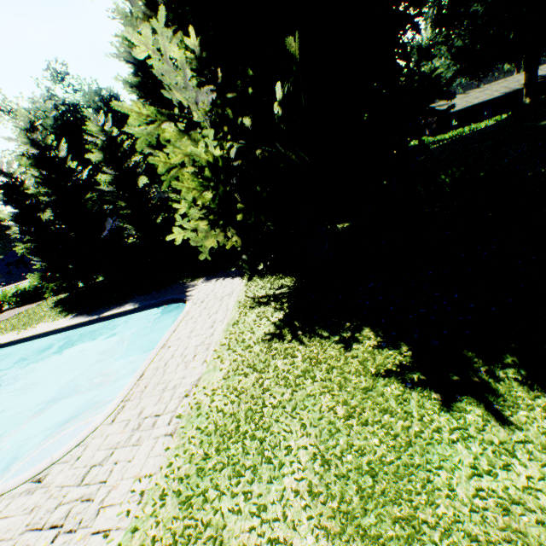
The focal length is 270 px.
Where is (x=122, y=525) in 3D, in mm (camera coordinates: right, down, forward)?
(-2523, 4238, 4574)

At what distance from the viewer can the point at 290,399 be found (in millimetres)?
5898

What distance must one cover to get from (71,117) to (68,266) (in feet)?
84.0

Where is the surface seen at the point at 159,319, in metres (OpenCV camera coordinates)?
(-6.53, 2.69, 15.78)

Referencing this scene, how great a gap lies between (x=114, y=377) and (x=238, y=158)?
477 inches

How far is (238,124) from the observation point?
29.2 ft

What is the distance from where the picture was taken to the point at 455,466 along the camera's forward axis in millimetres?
3898

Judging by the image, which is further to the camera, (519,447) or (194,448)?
(194,448)

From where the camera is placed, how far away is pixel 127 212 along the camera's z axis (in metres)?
22.1

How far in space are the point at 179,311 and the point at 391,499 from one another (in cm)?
1354

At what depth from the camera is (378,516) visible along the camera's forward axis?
361 cm

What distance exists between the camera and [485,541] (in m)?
3.12

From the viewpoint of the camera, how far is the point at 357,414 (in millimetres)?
5113

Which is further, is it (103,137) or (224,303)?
(103,137)

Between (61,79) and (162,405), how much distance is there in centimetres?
4314

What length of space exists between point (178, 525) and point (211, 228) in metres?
8.35

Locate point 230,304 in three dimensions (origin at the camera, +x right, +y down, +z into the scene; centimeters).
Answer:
(-181, 137, 1168)

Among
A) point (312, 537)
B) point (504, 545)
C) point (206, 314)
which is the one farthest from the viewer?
point (206, 314)

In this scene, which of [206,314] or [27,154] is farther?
[27,154]

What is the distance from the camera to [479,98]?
1705 inches

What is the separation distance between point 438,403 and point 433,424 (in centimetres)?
41

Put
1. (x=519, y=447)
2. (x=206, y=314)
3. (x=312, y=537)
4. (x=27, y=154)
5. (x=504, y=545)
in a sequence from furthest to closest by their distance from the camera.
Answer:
(x=27, y=154), (x=206, y=314), (x=519, y=447), (x=312, y=537), (x=504, y=545)

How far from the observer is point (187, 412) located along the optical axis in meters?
6.57
